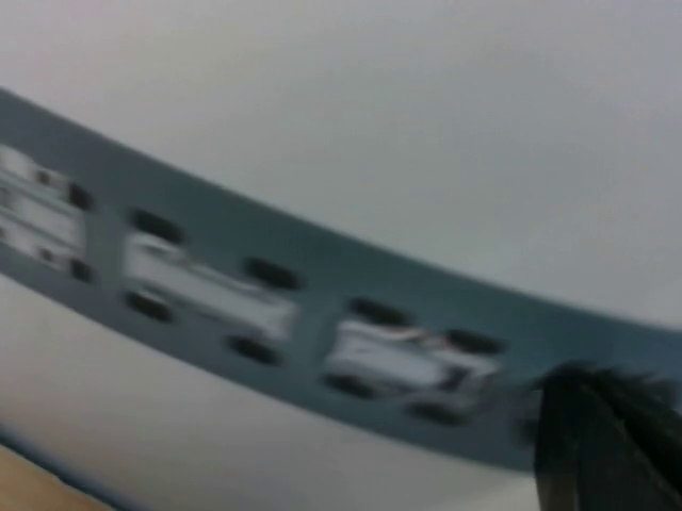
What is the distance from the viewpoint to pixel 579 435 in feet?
0.30

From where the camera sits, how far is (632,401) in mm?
102

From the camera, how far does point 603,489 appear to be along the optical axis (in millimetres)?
78

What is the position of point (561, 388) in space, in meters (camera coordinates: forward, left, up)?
(0.109, -0.036, -0.021)

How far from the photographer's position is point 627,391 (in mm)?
106

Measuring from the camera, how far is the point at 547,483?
11.0 cm

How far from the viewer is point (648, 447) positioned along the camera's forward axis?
9.0 centimetres

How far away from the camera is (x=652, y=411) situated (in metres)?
0.10

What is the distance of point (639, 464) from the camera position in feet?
0.27

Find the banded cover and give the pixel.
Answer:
[265, 298]
